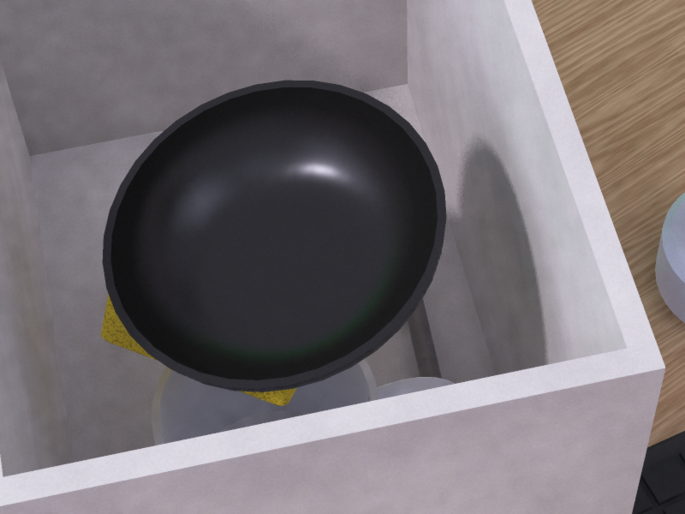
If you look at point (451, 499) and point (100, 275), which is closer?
point (451, 499)

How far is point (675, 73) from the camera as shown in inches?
33.55

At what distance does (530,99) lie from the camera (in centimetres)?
58.0

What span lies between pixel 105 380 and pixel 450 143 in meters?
0.180

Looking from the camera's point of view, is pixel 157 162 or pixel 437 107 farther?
pixel 437 107

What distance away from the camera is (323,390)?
725mm

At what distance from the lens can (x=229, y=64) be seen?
0.811 m

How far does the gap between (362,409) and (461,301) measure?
27.9 centimetres

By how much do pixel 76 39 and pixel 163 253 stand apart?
0.599ft

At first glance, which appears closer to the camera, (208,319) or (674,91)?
(208,319)

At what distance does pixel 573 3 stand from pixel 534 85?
1.051 ft

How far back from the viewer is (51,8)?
757 millimetres

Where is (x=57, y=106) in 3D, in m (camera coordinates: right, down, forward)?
(-0.130, -0.069, 0.810)

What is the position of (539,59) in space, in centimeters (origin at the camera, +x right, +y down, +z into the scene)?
(6.4, -6.4, 57.6)

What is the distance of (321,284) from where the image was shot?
2.024 feet

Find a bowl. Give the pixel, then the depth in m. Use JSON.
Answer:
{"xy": [275, 236], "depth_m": 0.630}

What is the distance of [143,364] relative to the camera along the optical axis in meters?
0.770

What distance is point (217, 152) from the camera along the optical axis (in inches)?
25.17
